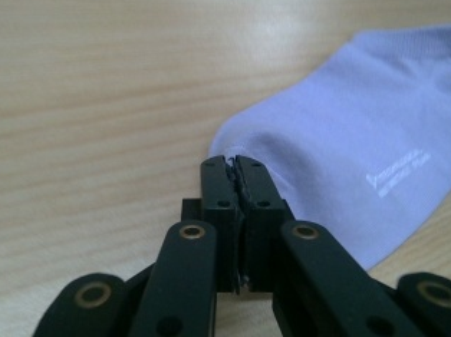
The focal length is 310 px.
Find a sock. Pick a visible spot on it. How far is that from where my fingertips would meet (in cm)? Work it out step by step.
Where the fingertips would meet: pixel (224, 185), depth ≈ 11.4 cm
Sock: pixel (368, 139), depth ≈ 13.2 cm
Forward = object depth - fingertip depth = 13.2 - 11.4 = 1.8 cm
Right of the fingertips ≈ 6.3 cm
Down from the fingertips ≈ -1.8 cm
Distance = sqrt(forward^2 + right^2 + down^2) = sqrt(1.8^2 + 6.3^2 + (-1.8)^2) = 6.8 cm
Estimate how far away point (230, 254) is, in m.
0.08
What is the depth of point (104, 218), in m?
0.12
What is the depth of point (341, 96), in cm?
15.3
